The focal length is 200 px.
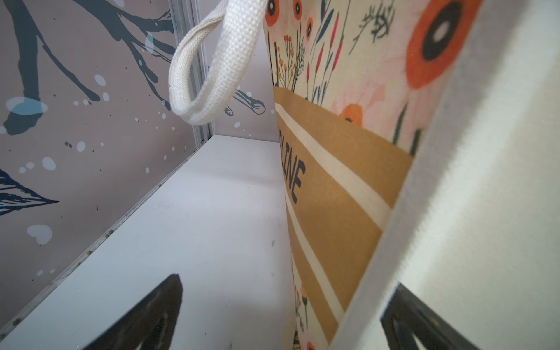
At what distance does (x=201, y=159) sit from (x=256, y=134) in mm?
170

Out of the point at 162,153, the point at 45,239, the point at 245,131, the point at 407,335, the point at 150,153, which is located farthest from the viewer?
the point at 245,131

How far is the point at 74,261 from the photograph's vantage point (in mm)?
269

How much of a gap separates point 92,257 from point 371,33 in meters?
0.322

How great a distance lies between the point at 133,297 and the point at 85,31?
307mm

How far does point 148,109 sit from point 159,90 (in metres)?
0.046

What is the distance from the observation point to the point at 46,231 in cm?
23.7

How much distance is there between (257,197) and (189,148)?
27.8cm

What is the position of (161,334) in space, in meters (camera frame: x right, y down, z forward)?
(-0.047, 0.061, 0.078)

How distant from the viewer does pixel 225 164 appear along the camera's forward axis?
39.1cm

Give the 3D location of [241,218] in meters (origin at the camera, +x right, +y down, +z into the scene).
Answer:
(-0.053, 0.063, 0.279)

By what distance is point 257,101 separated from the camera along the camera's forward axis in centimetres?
48.4

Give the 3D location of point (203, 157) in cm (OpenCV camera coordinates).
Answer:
(-15.6, -2.6, 40.6)

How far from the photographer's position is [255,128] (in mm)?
515

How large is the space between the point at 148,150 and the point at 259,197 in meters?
0.237

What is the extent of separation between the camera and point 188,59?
0.182m

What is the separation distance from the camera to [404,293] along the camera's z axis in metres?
0.077

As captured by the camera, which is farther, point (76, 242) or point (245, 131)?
point (245, 131)

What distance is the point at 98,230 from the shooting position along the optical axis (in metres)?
0.297

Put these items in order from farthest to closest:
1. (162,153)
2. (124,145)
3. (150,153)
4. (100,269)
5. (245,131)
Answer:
(245,131) → (162,153) → (150,153) → (124,145) → (100,269)

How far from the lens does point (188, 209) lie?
0.953 ft
